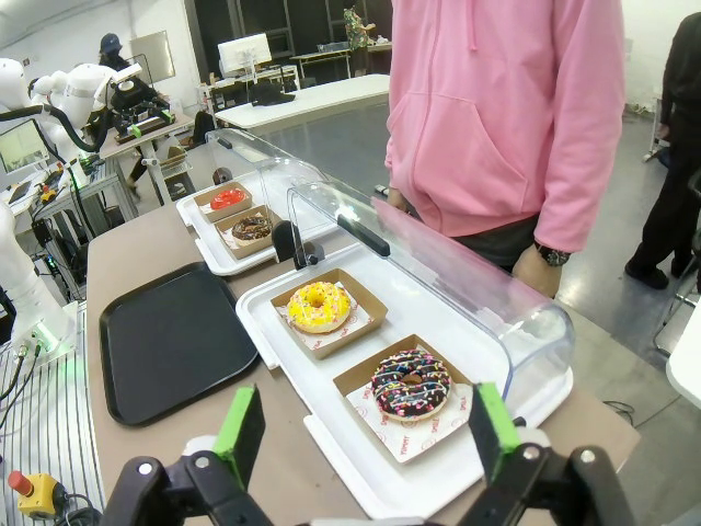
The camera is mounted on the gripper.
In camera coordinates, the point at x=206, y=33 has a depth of 471 centimetres.
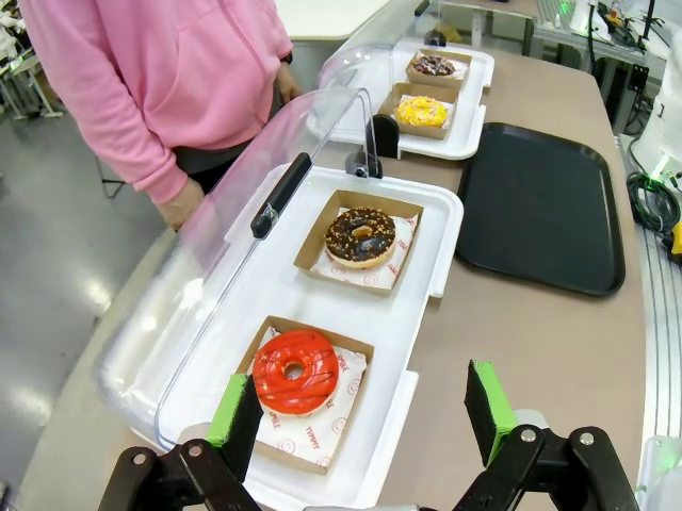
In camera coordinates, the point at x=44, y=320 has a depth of 154 centimetres.
